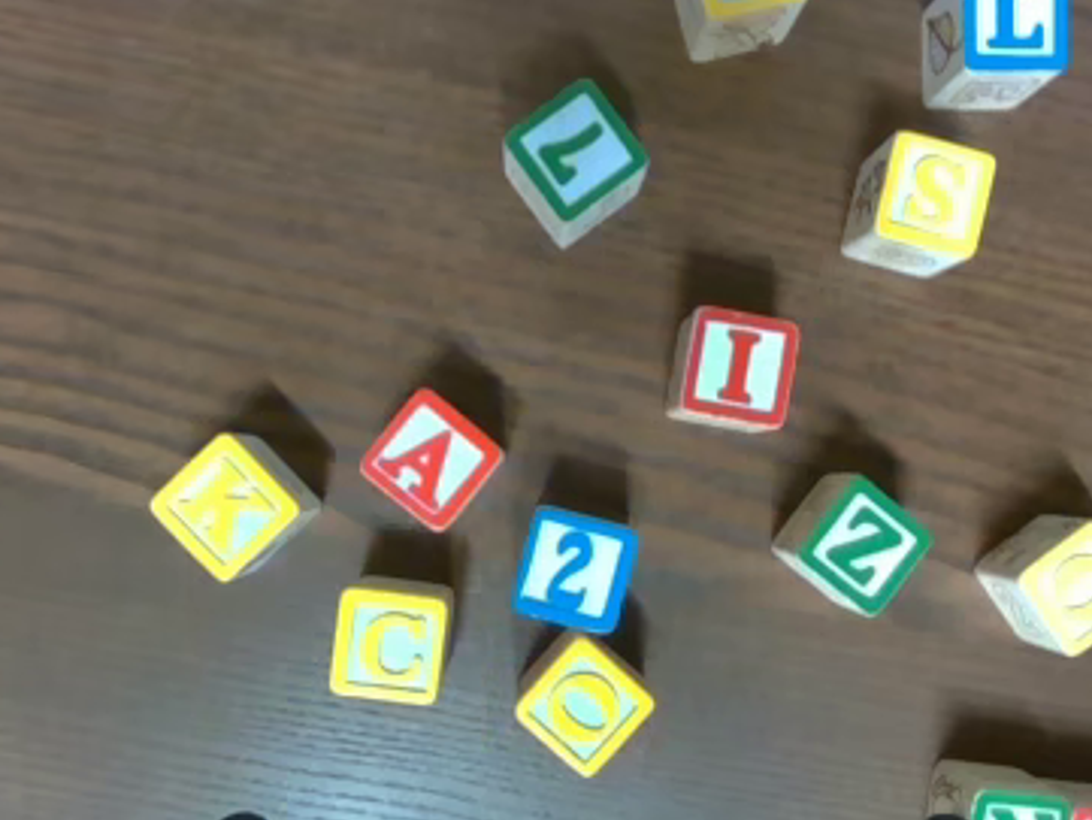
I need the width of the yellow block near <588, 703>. Approximately 3.2 cm
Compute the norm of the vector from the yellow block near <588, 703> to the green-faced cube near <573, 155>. Approximately 15.1 cm
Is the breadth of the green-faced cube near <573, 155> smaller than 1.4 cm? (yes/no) No
